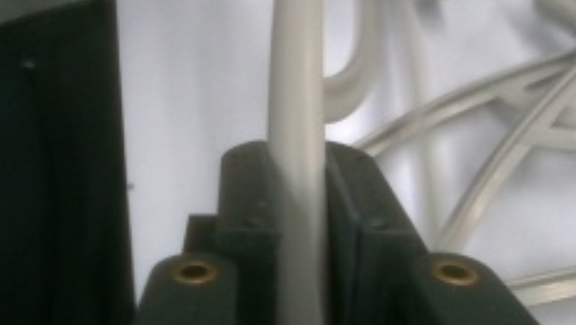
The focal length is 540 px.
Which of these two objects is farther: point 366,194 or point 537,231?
point 537,231

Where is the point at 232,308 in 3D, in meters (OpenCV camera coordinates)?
(-0.007, 0.017, 0.064)

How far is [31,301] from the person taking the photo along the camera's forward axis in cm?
28.3

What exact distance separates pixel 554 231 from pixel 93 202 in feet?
0.791

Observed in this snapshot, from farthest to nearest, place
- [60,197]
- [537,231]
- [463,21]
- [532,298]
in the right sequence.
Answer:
1. [60,197]
2. [463,21]
3. [537,231]
4. [532,298]

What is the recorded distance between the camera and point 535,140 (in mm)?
236

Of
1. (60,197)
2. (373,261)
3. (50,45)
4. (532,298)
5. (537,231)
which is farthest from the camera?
(50,45)

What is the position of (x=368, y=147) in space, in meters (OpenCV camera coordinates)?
(0.034, -0.007, 0.238)

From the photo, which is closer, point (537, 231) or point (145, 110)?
point (537, 231)

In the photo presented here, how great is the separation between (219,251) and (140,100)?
20.7 cm

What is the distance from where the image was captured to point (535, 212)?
0.736ft

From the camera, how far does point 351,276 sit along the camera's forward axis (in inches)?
3.12

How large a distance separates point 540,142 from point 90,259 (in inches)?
9.31

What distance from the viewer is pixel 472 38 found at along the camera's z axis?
26.1cm

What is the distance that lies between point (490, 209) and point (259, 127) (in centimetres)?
10.5

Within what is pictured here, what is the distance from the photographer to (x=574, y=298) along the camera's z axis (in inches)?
8.24

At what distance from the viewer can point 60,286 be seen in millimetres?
295

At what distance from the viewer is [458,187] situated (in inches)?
9.14

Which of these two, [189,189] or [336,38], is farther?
[336,38]

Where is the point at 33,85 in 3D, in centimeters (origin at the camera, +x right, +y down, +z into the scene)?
(-18.6, -5.6, 37.7)

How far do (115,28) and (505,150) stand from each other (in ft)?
0.675

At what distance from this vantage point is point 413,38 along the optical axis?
0.264 meters

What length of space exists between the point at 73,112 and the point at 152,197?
0.492 feet
